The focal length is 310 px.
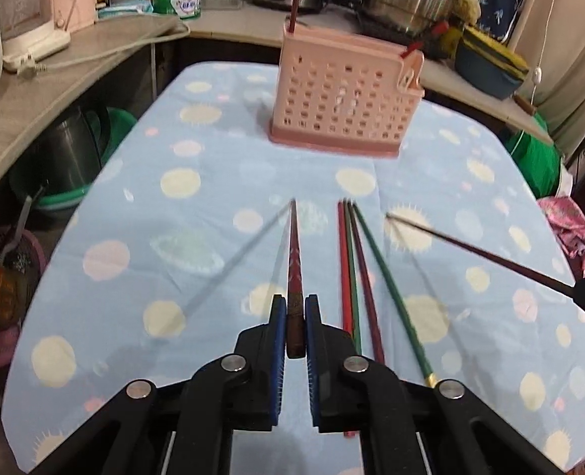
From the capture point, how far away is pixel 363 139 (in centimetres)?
38.7

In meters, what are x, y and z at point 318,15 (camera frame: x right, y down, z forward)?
(0.080, -0.686, 0.780)

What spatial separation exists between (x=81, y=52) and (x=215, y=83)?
26.0 cm

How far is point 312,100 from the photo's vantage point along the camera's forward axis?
34.0 cm

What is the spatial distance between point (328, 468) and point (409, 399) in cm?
17.3

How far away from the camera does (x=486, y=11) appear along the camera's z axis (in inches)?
29.42

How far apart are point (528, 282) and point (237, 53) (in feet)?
2.39

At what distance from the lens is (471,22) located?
27.55 inches

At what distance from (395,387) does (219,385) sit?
4.1 centimetres

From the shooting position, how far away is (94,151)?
1.853 feet

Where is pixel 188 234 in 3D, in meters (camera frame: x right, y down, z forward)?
(-0.099, -0.003, 0.283)

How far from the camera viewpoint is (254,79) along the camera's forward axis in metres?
0.50

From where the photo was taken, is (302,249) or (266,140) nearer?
(302,249)

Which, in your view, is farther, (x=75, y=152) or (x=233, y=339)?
(x=75, y=152)

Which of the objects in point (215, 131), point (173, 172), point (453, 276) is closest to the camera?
point (453, 276)

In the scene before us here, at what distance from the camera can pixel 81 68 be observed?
0.33m

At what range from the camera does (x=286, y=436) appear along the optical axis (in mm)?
192

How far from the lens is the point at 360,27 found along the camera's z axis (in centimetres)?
78.5

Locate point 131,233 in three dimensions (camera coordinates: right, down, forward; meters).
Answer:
(-0.156, -0.003, 0.271)

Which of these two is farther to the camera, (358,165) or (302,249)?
(358,165)

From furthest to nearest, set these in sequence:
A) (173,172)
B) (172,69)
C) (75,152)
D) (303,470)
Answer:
(172,69) > (75,152) > (173,172) > (303,470)

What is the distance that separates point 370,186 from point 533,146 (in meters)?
0.85

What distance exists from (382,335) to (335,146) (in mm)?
250
